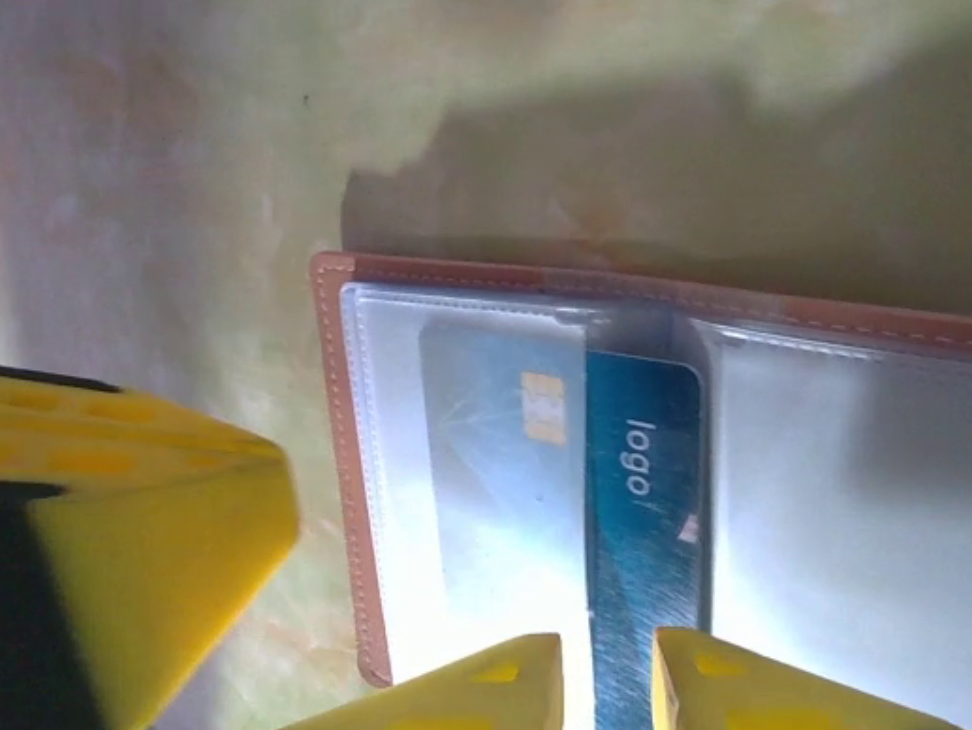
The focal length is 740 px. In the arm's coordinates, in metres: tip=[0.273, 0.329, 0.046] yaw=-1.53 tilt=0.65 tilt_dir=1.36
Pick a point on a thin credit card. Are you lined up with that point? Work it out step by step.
Thin credit card: pixel (645, 533)
Going straight down, the gripper lands at: (678, 600)
Gap right in the image ≈ -0.006 m
Gap up in the image ≈ 0.009 m
Image right, in the arm's axes = (cos(yaw), sin(yaw)) = (cos(-1.53), sin(-1.53)) = (0.041, -0.999)
Image up, in the arm's axes = (-sin(yaw), cos(yaw)) = (0.999, 0.041)
Move = gap right * image right + gap up * image up = -0.006 * (0.041, -0.999) + 0.009 * (0.999, 0.041) = (0.009, 0.006) m
Target = tip + move = (0.273, 0.329) + (0.009, 0.006) = (0.282, 0.335) m
Distance to move = sqrt(0.009^2 + 0.006^2) = 0.011 m
Lined up (within 0.02 m)? 0.011 < 0.02, so yes
